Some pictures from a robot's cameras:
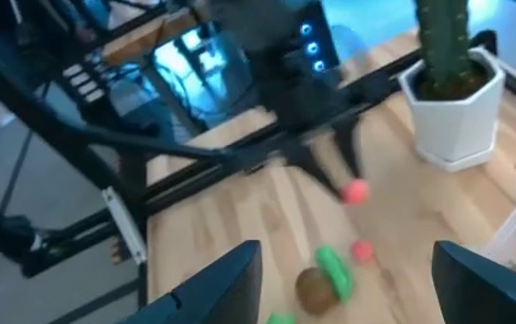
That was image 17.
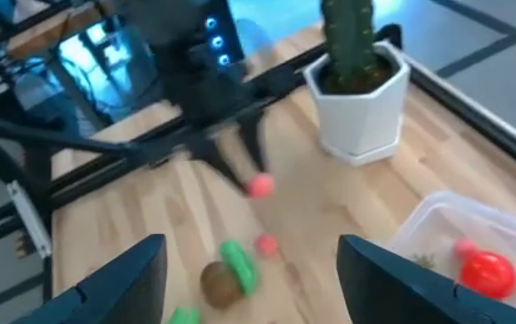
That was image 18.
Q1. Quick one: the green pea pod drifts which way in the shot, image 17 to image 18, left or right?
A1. Left

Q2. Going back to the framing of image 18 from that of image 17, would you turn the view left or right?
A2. Right

